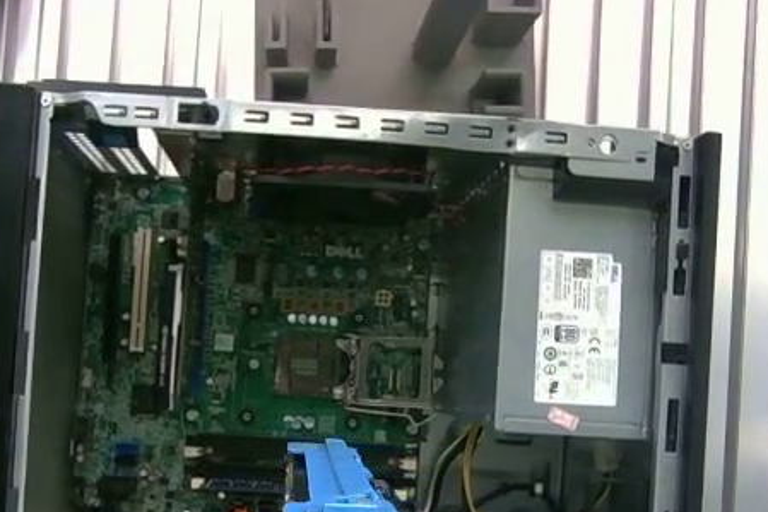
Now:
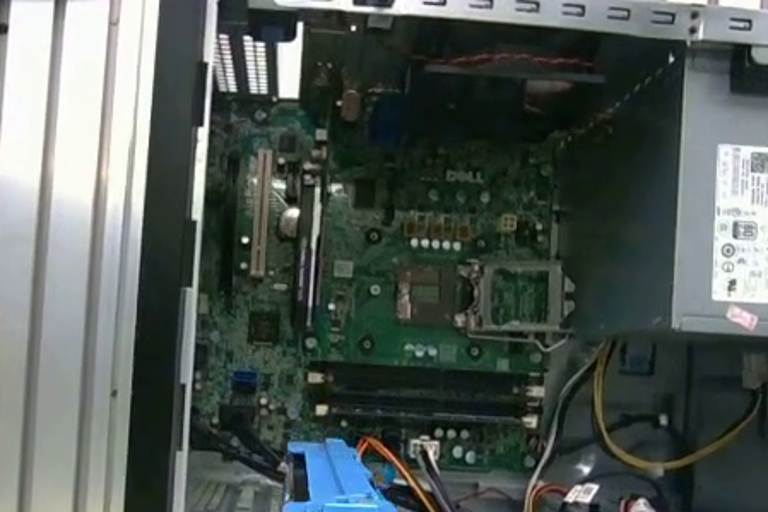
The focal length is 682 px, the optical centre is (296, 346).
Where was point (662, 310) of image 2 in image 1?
[490, 409]
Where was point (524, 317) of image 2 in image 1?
[401, 389]
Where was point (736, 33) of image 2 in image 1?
[552, 146]
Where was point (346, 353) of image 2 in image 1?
[226, 425]
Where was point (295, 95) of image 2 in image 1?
[175, 174]
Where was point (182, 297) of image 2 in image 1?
[13, 404]
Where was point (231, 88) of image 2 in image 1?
[110, 169]
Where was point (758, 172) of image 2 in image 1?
[580, 277]
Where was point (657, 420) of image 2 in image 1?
[533, 489]
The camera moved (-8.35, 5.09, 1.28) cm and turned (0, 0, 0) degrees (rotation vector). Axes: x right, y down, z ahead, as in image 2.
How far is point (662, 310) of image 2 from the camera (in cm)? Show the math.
In image 1: (490, 409)
Lens distortion: small
Corrected for the turn = (490, 409) rotated by (0, 0, 0) degrees = (490, 409)
Disparity in x = 490 - 662 = -172 px
Pixels from centre = 490 - 296 = 194 px
Depth = (focal length × move right - pixels from centre × move ahead) / disparity = (682 × (-8.35) - 194 × 1.28) / (-172) = (-5694.7 - 248.32) / (-172) = -5943.02 / (-172) = 34.6 cm
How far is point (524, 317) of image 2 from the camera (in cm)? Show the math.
In image 1: (401, 389)
Lens distortion: small
Corrected for the turn = (401, 389) rotated by (0, 0, 0) degrees = (401, 389)
Disparity in x = 401 - 524 = -123 px
Pixels from centre = 401 - 296 = 105 px
Depth = (focal length × move right - pixels from centre × move ahead) / disparity = (682 × (-8.35) - 105 × 1.28) / (-123) = (-5694.7 - 134.4) / (-123) = -5829.1 / (-123) = 47.4 cm
